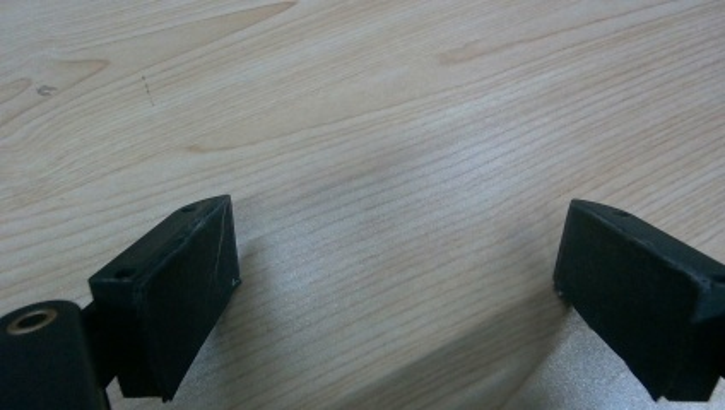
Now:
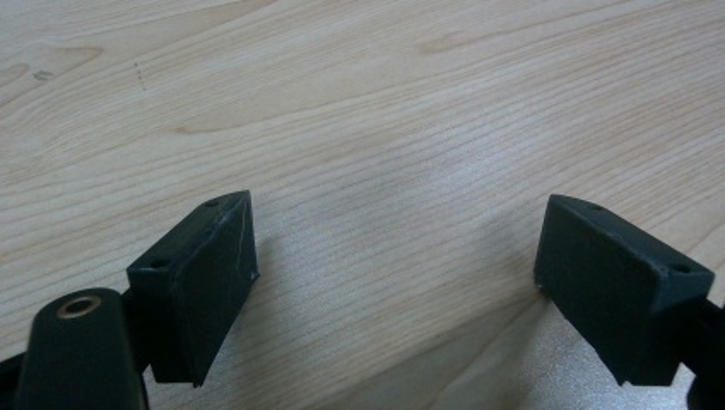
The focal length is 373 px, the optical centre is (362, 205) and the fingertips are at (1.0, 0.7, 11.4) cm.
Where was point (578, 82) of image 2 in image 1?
[607, 93]
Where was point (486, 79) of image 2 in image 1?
[510, 90]
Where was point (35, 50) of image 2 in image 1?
[37, 63]
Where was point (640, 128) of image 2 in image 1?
[673, 142]
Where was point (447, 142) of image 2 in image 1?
[472, 158]
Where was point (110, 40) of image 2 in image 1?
[116, 51]
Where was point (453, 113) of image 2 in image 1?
[478, 128]
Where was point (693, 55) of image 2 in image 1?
[722, 64]
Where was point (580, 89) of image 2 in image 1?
[609, 101]
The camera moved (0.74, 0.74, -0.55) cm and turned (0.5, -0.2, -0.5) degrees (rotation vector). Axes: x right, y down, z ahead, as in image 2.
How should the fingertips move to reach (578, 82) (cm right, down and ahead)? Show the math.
Match in image 1: (607, 93)
Lens distortion: small
With the camera's turn undone = (607, 93) rotated by (-0.5, 0.2, 0.5) degrees = (609, 98)
Parallax in x = 609 - 578 = 31 px
Pixels from centre = 609 - 362 = 247 px
Depth = (focal length · move right - pixels from centre · move ahead) / parallax = (373 · 0.74 - 247 · (-0.55)) / 31 = (276.02 - (-135.85)) / 31 = 411.87 / 31 = 13.3 cm
Right of the camera = (x - centre x) · depth / focal length = (578 - 362) · 13.3 / 373 = 7.7 cm
Down from the camera = (y - centre y) · depth / focal length = (82 - 205) · 13.3 / 373 = -4.4 cm
Offset = (right, down, depth) - fingertips = (7.7, -4.4, 13.3) - (1.0, 0.7, 11.4) = (6.7, -5.1, 1.9) cm
Between the fingers? no
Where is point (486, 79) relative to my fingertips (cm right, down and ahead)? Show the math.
Match in image 1: (510, 90)
Lens distortion: small
With the camera's turn undone = (510, 90) rotated by (-0.5, 0.2, 0.5) degrees = (512, 95)
Parallax in x = 512 - 486 = 26 px
Pixels from centre = 512 - 362 = 150 px
Depth = (focal length · move right - pixels from centre · move ahead) / parallax = (373 · 0.74 - 150 · (-0.55)) / 26 = (276.02 - (-82.5)) / 26 = 358.52 / 26 = 13.8 cm
Right of the camera = (x - centre x) · depth / focal length = (486 - 362) · 13.8 / 373 = 4.6 cm
Down from the camera = (y - centre y) · depth / focal length = (79 - 205) · 13.8 / 373 = -4.7 cm
Offset = (right, down, depth) - fingertips = (4.6, -4.7, 13.8) - (1.0, 0.7, 11.4) = (3.6, -5.4, 2.4) cm
Between the fingers? no
